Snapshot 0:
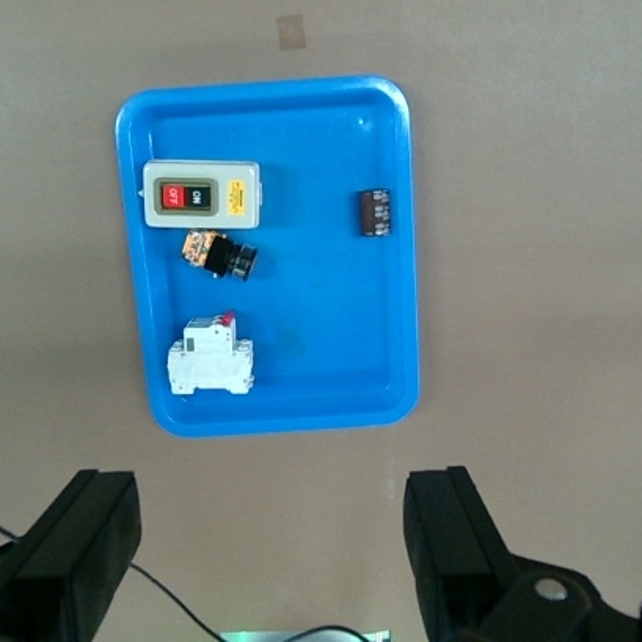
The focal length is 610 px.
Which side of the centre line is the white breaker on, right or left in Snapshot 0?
Left.

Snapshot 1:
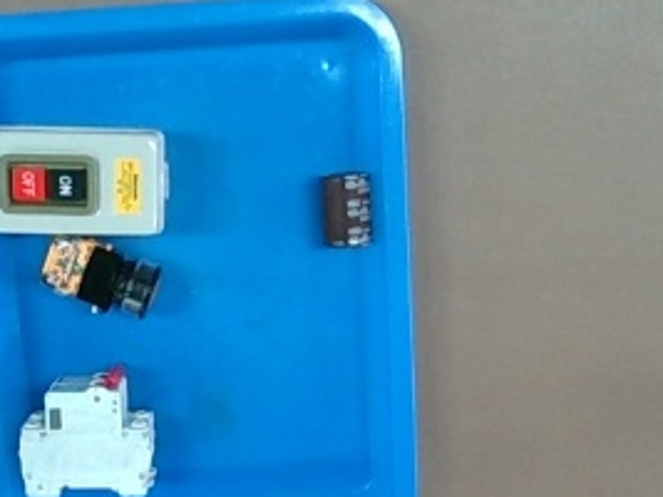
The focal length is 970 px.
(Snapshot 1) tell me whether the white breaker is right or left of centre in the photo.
Left.

